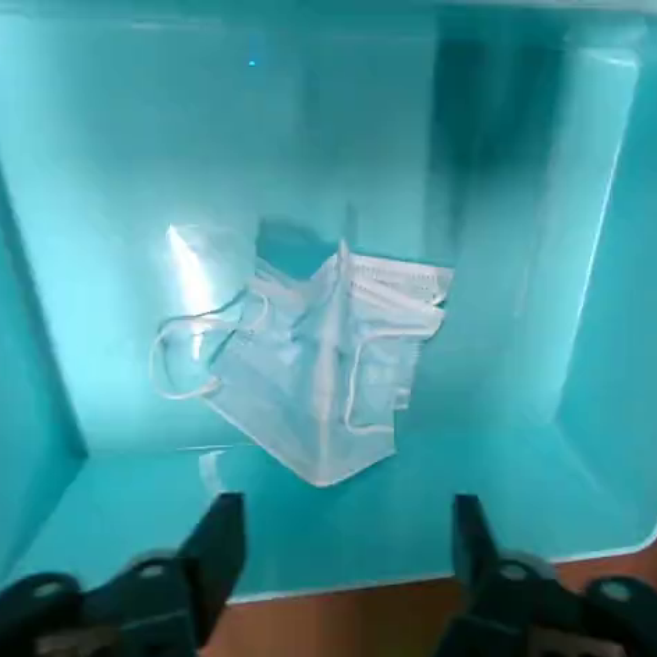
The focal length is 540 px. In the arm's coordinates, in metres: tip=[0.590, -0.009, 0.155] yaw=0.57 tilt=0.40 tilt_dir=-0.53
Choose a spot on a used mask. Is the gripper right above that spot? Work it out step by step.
Used mask: pixel (329, 354)
Where the gripper would land: (319, 337)
Offset right in the picture ≈ 0.004 m
Offset up in the picture ≈ -0.006 m
Picture right, in the arm's axes = (cos(yaw), sin(yaw)) = (cos(0.57), sin(0.57)) = (0.842, 0.540)
Picture up, in the arm's axes = (-sin(yaw), cos(yaw)) = (-0.540, 0.842)
Move = offset right · picture right + offset up · picture up = 0.004 · (0.842, 0.540) + (-0.006) · (-0.540, 0.842) = (0.007, -0.003) m
Goal = tip + move = (0.590, -0.009) + (0.007, -0.003) = (0.597, -0.012) m
Length of the move = √(0.007² + (-0.003)²) = 0.008 m
Lined up (within 0.02 m)? 0.008 < 0.02, so yes
